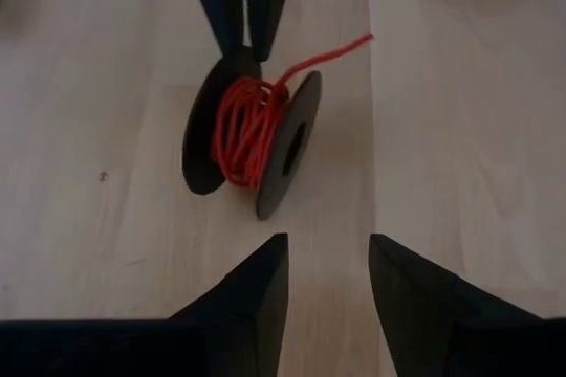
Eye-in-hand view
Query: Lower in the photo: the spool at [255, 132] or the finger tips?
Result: the finger tips
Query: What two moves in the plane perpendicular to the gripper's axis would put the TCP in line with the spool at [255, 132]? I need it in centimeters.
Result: left: 2.7 centimeters, up: 3.2 centimeters
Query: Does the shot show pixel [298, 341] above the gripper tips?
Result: no
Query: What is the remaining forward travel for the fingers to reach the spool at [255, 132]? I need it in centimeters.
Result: 3.7 centimeters
